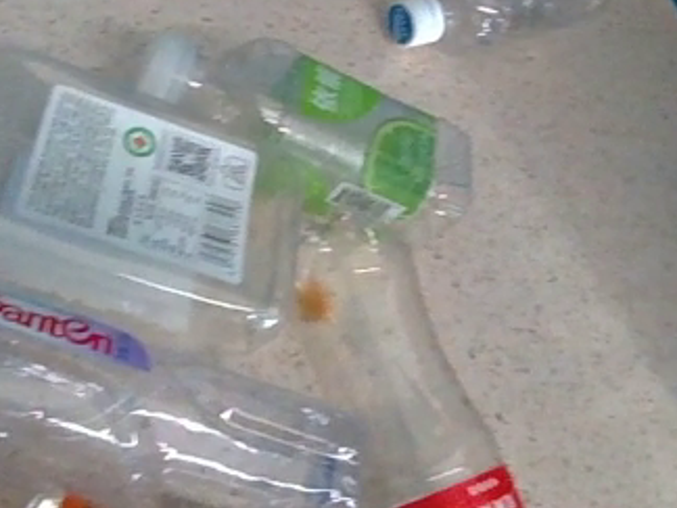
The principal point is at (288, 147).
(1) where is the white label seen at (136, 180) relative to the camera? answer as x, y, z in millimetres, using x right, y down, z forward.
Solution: (-56, 12, 303)
